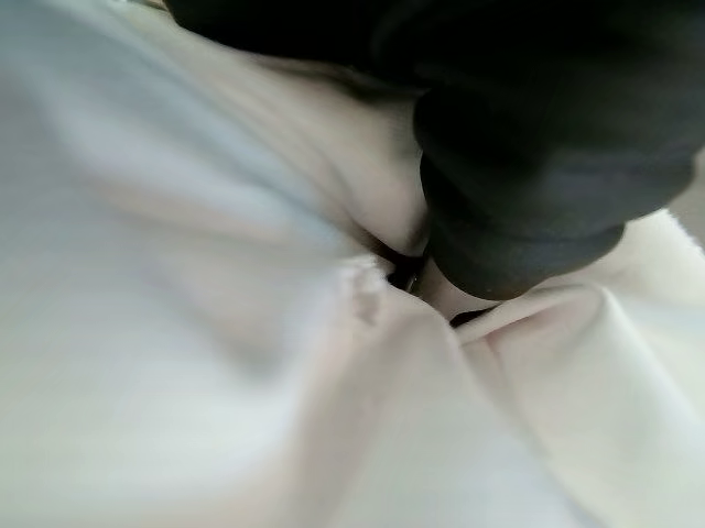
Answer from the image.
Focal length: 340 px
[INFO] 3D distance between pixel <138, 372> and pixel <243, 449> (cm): 2.7
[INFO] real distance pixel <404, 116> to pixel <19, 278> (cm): 8.7
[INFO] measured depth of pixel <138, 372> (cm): 7.0
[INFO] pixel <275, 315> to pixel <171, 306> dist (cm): 2.3
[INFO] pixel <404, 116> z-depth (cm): 7.2
